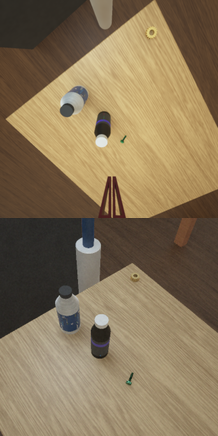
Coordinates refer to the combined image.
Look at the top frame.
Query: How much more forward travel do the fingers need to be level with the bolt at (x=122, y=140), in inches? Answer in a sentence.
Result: The forward distance from the fingertips along the gripper's axis to the bolt at (x=122, y=140) is 14.0 in.
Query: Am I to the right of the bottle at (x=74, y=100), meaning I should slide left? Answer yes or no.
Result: Yes.
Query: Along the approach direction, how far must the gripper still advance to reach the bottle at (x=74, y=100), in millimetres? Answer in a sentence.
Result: The fingertips would come level with the bottle at (x=74, y=100) after a forward move of 238 mm.
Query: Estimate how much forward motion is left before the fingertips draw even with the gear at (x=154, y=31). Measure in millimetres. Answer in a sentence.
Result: Projected onto the approach axis, the distance from the fingertips to the gear at (x=154, y=31) comes to 347 mm.
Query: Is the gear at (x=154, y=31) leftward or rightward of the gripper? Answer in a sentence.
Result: The gear at (x=154, y=31) lies to the gripper's right.
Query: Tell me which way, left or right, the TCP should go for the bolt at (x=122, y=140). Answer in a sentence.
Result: The side of the gripper that the bolt at (x=122, y=140) is on is the right.
